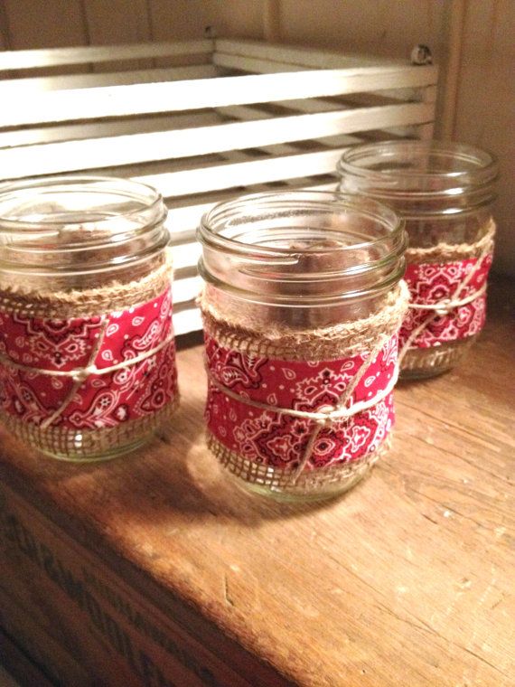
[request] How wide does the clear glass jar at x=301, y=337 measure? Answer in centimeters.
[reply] 7.9 cm
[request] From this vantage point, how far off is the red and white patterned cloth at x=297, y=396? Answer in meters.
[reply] 0.432 m
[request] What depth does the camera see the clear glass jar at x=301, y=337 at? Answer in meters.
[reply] 0.423 m
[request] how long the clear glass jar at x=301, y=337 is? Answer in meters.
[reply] 0.128 m
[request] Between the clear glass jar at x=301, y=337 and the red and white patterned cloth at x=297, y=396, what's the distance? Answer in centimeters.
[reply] 2.6 cm
